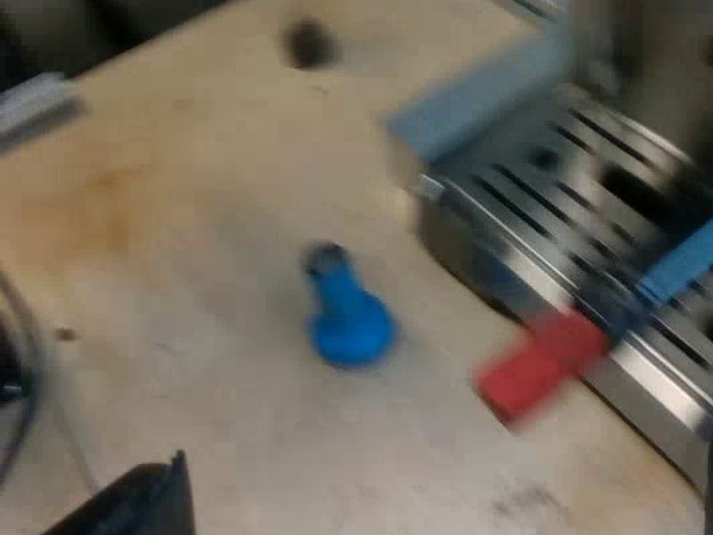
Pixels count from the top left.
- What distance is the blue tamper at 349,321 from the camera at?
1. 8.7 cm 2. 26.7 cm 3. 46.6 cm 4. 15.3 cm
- 3. 46.6 cm
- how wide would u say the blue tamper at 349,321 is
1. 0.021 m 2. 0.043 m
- 2. 0.043 m
